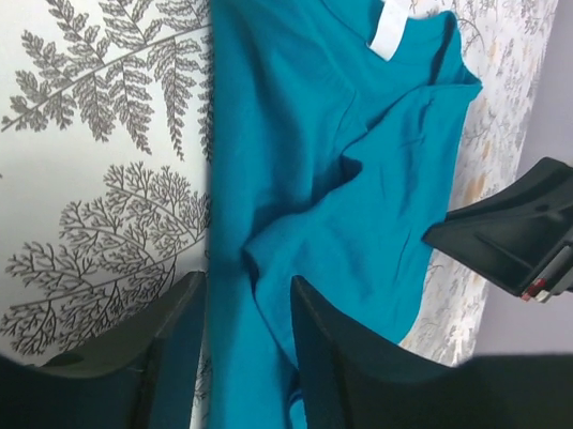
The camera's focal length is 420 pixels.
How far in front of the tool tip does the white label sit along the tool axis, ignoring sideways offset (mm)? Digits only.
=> 128
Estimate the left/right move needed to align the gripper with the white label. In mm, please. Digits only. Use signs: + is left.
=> -71
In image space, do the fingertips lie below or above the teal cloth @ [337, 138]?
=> below
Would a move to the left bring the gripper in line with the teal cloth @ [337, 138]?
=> no
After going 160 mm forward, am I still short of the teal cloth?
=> no
